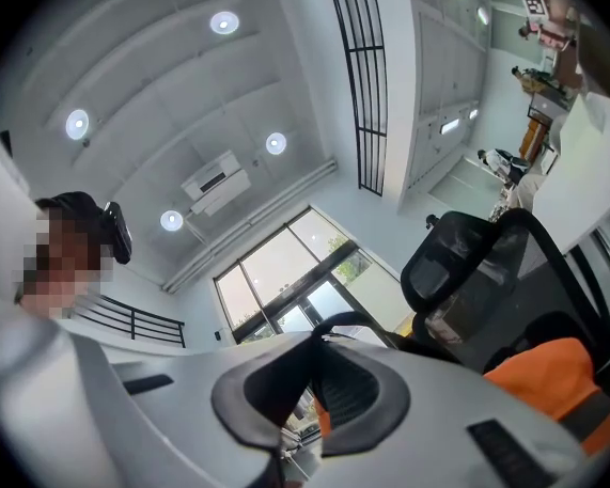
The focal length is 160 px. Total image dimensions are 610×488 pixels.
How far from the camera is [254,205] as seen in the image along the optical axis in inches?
189.48

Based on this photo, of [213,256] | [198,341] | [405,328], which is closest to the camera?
[405,328]

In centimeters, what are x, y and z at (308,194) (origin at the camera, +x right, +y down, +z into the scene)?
(8.5, -141.2, 452.4)

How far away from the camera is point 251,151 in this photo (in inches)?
163.02

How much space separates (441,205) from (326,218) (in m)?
2.893

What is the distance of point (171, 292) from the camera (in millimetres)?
3820

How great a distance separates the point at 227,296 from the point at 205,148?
12.691 feet

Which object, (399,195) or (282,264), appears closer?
(399,195)

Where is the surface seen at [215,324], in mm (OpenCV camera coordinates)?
(-2078, 1811, 3206)

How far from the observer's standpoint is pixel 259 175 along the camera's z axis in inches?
182.80

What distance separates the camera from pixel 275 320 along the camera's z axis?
3172mm

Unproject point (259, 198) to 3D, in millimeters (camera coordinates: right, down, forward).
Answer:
(-1477, -1477, 5014)

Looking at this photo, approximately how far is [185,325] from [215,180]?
364.5 centimetres

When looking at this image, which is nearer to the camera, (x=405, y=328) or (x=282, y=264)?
(x=405, y=328)

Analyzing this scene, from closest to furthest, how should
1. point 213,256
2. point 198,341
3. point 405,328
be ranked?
1. point 405,328
2. point 198,341
3. point 213,256

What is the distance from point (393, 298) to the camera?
276.0 centimetres

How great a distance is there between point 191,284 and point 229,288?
127.0cm

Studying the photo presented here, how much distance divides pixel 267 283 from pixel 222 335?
1.559 meters

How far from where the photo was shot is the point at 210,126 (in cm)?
322.8

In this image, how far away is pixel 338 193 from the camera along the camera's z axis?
13.783 ft

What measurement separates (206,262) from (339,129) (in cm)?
472.3

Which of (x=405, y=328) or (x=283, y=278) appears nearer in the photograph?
(x=405, y=328)

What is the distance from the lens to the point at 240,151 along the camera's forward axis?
4.009m
